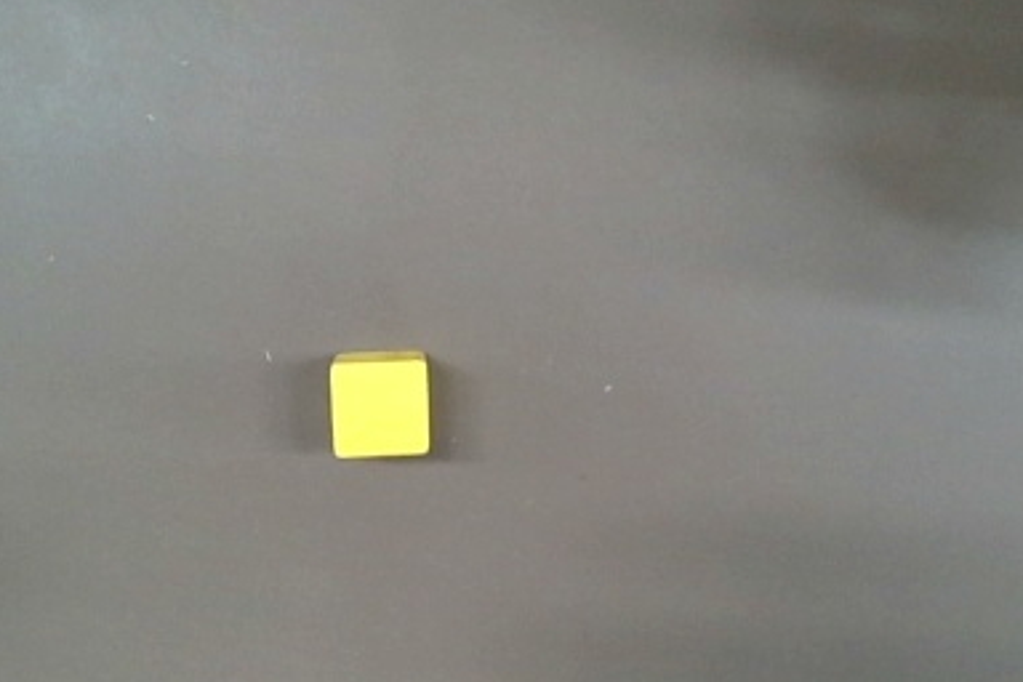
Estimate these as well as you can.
How wide does the hand have to open to take the yellow block?
Approximately 51 millimetres.
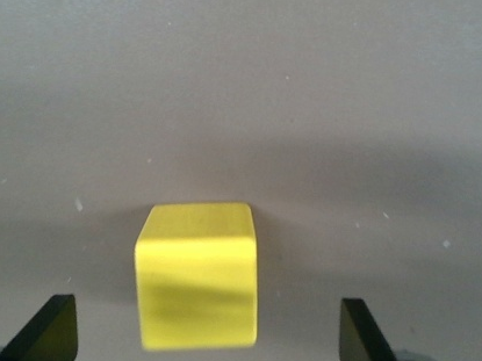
How wide does the hand have to open to take the block?
Approximately 49 millimetres.
